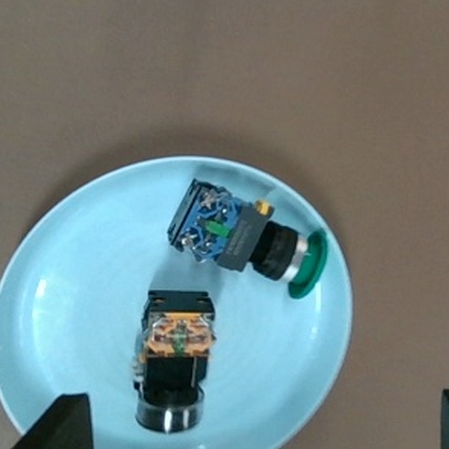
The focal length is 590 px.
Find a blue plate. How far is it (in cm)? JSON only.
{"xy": [66, 316], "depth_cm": 30.5}
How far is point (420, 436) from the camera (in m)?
0.394
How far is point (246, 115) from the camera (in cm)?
31.8
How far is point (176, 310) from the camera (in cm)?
30.2
